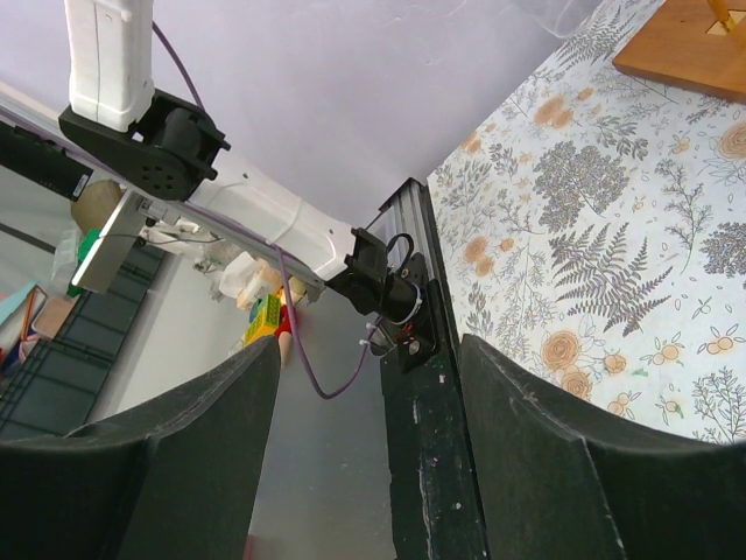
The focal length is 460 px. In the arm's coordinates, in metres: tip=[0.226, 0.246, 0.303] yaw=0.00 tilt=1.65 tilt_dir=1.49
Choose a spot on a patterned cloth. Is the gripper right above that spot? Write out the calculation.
Patterned cloth: at (591, 209)
Where the gripper would land: (731, 542)
Offset right in the image ≈ 0.030 m, after correcting for the viewing angle (in raw pixels, the point is left of the landing spot)
Offset up in the image ≈ 0.315 m
Image right, in the arm's axes = (cos(yaw), sin(yaw)) = (cos(0.00), sin(0.00)) = (1.000, 0.000)
Image up, in the arm's axes = (-sin(yaw), cos(yaw)) = (0.000, 1.000)
Move = offset right × image right + offset up × image up = 0.030 × (1.000, 0.000) + 0.315 × (0.000, 1.000) = (0.030, 0.315) m
Target = tip + move = (0.226, 0.246) + (0.030, 0.315) = (0.256, 0.561) m
Length of the move = √(0.030² + 0.315²) = 0.316 m
Lined up (within 0.02 m)? 0.316 ≥ 0.02, so no
